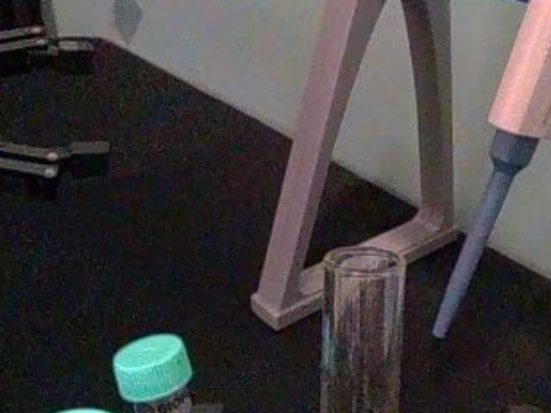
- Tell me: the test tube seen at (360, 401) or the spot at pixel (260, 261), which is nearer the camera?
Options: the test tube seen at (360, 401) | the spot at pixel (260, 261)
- the test tube seen at (360, 401)
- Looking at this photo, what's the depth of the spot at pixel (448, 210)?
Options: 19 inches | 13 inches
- 19 inches
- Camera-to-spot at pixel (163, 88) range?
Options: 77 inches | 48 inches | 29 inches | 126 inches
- 29 inches
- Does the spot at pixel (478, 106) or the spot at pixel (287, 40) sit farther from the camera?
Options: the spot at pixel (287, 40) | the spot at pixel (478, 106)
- the spot at pixel (287, 40)
